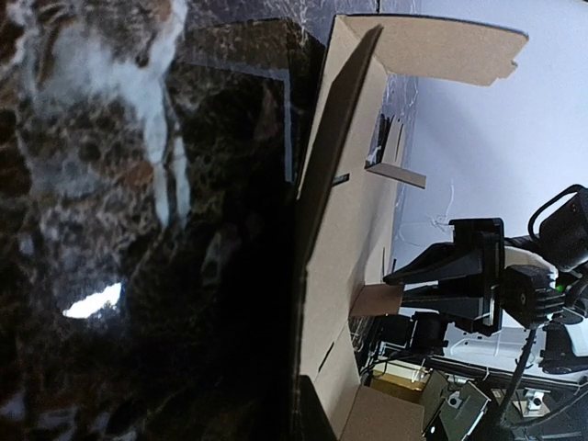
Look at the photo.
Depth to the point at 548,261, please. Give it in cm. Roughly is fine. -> 22cm
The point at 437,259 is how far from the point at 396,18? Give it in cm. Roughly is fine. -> 21cm
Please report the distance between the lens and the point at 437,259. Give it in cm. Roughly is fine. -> 25cm
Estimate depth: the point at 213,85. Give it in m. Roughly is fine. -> 0.06m
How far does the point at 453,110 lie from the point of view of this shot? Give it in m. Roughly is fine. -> 0.59m
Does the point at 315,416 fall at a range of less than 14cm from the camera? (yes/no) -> Yes
